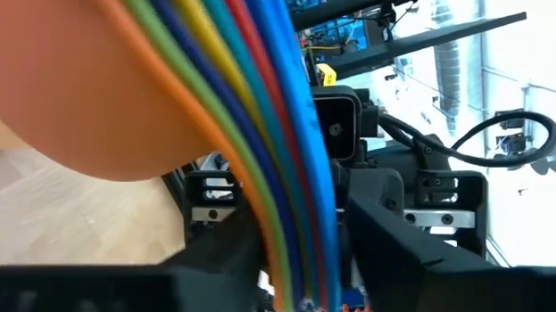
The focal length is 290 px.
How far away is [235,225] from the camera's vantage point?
0.078m

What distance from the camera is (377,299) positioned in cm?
7.9

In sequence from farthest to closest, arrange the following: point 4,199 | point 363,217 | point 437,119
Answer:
point 437,119, point 4,199, point 363,217

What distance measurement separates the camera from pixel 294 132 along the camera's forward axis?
70 millimetres

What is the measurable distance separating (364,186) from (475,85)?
13.911 feet

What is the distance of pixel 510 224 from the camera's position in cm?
343.2

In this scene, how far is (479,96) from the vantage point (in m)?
3.568

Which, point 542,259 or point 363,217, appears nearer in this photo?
point 363,217

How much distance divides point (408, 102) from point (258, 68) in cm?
466.7

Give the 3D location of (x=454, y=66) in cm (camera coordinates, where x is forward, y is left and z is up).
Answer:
(351.3, -217.0, 110.1)

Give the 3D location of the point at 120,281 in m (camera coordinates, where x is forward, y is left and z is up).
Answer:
(0.035, 0.019, -0.015)

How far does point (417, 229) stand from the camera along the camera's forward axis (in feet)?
0.246

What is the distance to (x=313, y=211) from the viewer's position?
0.258ft

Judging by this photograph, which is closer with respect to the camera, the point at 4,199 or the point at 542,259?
the point at 4,199

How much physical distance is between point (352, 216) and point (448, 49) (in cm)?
415.3

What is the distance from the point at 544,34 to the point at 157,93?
3702 millimetres

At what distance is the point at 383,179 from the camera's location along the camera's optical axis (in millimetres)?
154

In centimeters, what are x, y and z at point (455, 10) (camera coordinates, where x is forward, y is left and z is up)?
(332.2, -206.1, 169.4)

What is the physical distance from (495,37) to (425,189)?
399.3cm

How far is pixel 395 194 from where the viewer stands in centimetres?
15.7

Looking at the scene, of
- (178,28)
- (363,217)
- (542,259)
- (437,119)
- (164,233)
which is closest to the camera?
(178,28)

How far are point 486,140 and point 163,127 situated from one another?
4.183 meters

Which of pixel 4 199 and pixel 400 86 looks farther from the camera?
pixel 400 86
